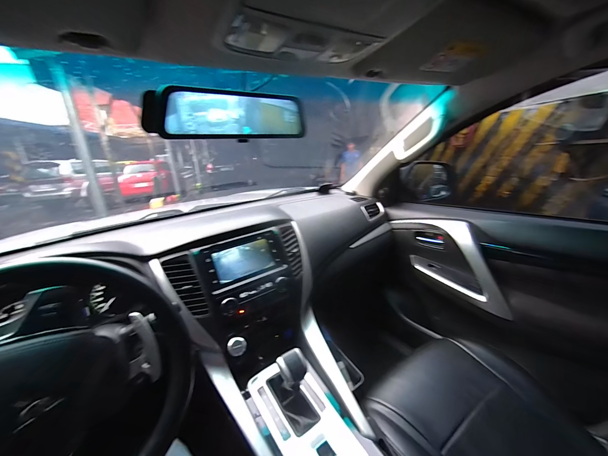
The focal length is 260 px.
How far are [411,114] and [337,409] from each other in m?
0.930

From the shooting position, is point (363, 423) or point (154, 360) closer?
point (154, 360)

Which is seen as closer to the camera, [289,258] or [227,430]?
[227,430]

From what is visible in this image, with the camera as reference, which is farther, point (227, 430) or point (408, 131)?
point (408, 131)

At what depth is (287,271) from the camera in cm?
73.1

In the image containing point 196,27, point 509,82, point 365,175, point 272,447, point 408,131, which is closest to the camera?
point 196,27

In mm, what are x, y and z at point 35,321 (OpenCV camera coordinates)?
(-371, 129, 356)

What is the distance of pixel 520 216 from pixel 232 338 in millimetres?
967

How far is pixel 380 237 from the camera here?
108.0 centimetres

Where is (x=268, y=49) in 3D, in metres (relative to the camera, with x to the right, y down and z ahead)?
(-0.040, -0.201, 0.289)

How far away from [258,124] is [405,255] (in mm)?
889

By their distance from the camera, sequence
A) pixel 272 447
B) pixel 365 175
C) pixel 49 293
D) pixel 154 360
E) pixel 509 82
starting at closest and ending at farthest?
pixel 49 293, pixel 154 360, pixel 272 447, pixel 509 82, pixel 365 175

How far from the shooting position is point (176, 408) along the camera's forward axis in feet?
1.361

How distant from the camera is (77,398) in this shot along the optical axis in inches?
15.46

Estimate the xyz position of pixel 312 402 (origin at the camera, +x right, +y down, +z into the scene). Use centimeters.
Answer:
(2.0, 41.0, 60.5)

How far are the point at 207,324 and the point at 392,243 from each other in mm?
828

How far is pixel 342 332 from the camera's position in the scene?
1.036 metres

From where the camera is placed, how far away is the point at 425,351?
0.803 metres

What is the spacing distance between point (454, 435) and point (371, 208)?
29.51 inches

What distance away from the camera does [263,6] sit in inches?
9.02

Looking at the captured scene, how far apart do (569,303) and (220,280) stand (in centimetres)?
99.3

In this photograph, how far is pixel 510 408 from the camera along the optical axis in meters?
0.679

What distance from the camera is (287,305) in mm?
727
